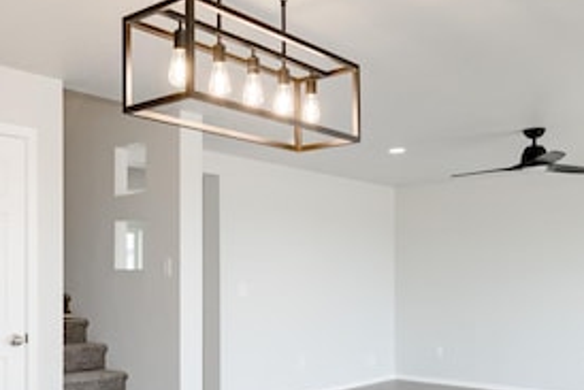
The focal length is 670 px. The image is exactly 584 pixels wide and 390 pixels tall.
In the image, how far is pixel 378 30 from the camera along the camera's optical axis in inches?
131

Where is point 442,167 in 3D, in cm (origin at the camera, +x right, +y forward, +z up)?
(155, 725, 26)

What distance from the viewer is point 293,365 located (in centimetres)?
695

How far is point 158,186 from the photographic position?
474cm

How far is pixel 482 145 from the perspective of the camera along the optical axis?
6134 mm

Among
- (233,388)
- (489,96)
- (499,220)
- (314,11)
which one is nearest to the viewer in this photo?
(314,11)

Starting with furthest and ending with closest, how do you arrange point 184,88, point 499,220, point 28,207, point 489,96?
point 499,220, point 489,96, point 28,207, point 184,88

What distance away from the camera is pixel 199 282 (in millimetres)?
4684

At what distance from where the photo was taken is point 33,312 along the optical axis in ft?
12.2

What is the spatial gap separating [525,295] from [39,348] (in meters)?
5.66

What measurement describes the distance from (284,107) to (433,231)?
647 centimetres

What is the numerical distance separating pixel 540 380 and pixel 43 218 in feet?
19.3

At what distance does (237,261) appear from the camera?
645 centimetres

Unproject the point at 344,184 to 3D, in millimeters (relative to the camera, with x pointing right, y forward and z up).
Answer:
(586, 7960, 97)

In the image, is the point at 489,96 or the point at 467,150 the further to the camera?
the point at 467,150

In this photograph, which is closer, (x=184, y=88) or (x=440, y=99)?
(x=184, y=88)

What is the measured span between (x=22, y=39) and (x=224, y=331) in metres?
3.64

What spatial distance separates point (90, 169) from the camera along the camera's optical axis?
5.26m

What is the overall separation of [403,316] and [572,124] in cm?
385

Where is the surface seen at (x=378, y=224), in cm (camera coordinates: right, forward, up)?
(105, 845, -40)

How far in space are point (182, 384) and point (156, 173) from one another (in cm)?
151

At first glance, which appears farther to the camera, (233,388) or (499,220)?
(499,220)

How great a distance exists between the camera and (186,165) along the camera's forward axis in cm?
465
